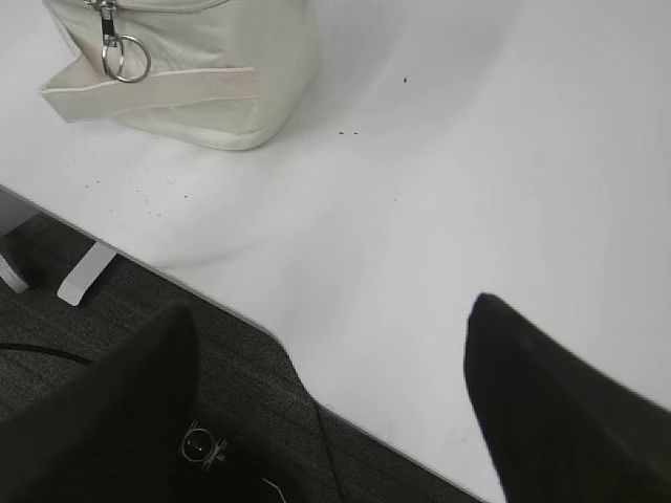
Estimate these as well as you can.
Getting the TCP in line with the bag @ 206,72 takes 75 mm to the left and 30 mm up.
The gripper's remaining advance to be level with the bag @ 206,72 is 239 mm.
